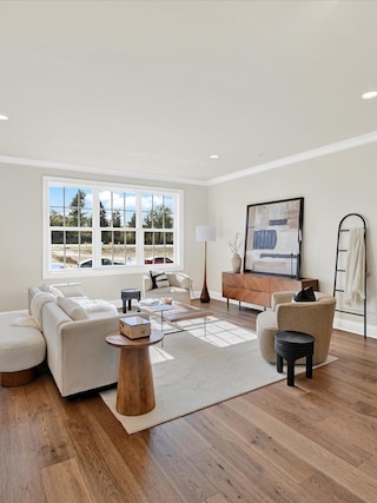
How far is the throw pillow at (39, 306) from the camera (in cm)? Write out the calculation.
Endpoints: (54, 295), (38, 326)
Physical span: about 39.4 cm
Span in pixels = sqrt((54 - 38)^2 + (326 - 295)^2) = 35 px
Focal length: about 320 px
Depth = focal length * physical span / span in pixels = 320 * 39.4 / 35 = 360.2 cm
